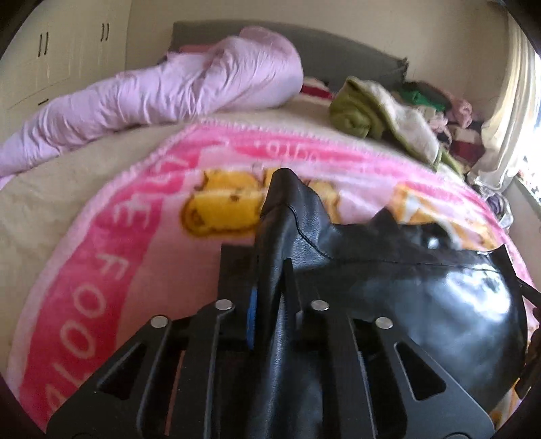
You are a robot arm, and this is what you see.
The point at (365, 154) and the point at (307, 63) differ in depth, and the closer of them is the point at (365, 154).
The point at (192, 365) and the point at (279, 244) differ in depth, and the closer of them is the point at (192, 365).
The point at (174, 88) and the point at (366, 348) differ in depth, and the closer of them is the point at (366, 348).
The z-distance from the camera to the point at (326, 191) is 299 millimetres.
A string stretched from the point at (366, 348) to the point at (307, 63) would measure 1833 millimetres.
The real-world distance between the point at (174, 88) and the point at (326, 191) is approximately 478 millimetres.
